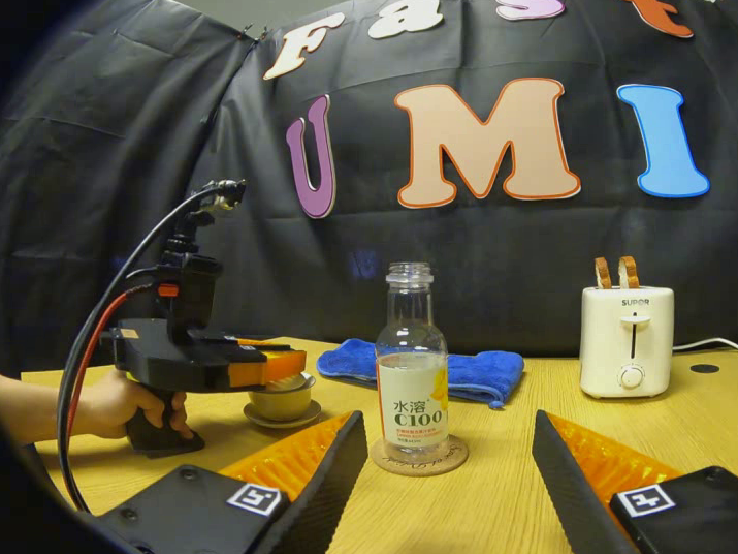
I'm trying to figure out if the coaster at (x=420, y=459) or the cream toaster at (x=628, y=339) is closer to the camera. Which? coaster
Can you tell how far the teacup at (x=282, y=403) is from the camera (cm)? 32.1
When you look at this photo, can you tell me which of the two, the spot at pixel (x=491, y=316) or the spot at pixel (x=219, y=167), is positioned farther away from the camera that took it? spot at pixel (x=219, y=167)
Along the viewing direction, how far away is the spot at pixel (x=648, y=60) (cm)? 37.5
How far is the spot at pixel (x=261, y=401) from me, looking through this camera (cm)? 32.3
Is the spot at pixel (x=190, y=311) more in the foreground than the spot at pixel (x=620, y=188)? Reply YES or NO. YES.
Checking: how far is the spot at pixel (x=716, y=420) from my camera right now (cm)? 17.4
